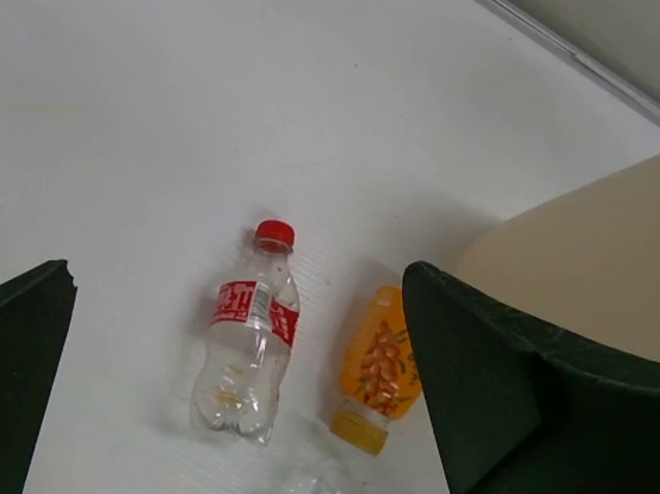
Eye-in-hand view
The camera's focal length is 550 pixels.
Taking the top-left corner as the origin, which would have the maximum y pixel coordinate, the yellow cap at (352, 427) or the bottle at (258, 305)?
Answer:
The yellow cap
From the camera's perspective, if the gripper moves sideways to knock the yellow cap at (352, 427) aside, is the gripper side closest to the yellow cap at (352, 427) its right or left?
Answer:
Right
